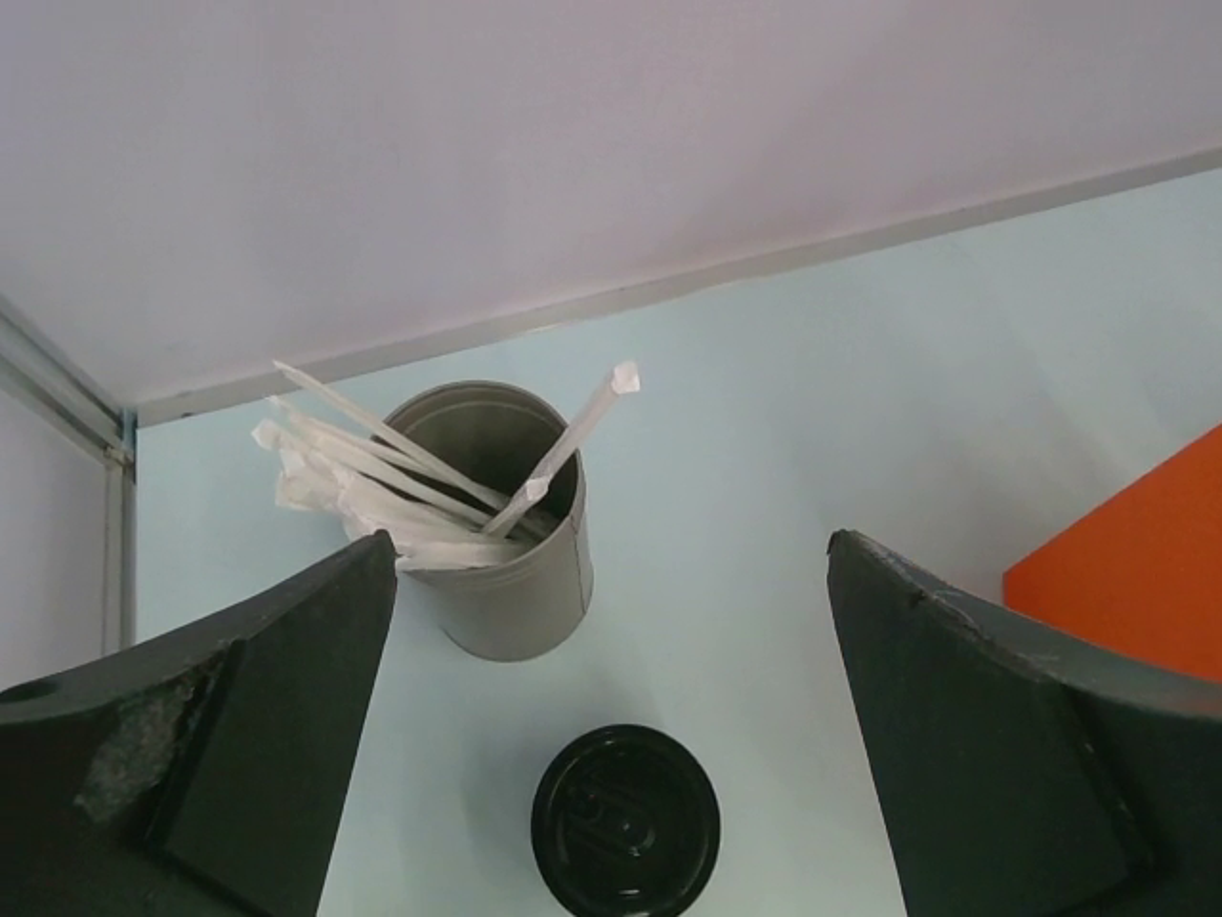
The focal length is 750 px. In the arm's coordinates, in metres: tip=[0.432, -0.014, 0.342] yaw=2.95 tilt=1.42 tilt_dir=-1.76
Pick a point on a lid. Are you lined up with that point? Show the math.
Lid: pixel (625, 826)
Spot straight below the gripper: (629, 762)
Offset right in the picture ≈ -0.003 m
Offset up in the picture ≈ -0.028 m
Picture right, in the arm's axes = (cos(yaw), sin(yaw)) = (cos(2.95), sin(2.95)) = (-0.982, 0.190)
Picture up, in the arm's axes = (-sin(yaw), cos(yaw)) = (-0.190, -0.982)
Move = offset right · picture right + offset up · picture up = -0.003 · (-0.982, 0.190) + (-0.028) · (-0.190, -0.982) = (0.008, 0.027) m
Target = tip + move = (0.432, -0.014) + (0.008, 0.027) = (0.440, 0.013) m
Distance to move = √(0.008² + 0.027²) = 0.028 m
Lined up (within 0.02 m)? 0.028 ≥ 0.02, so no
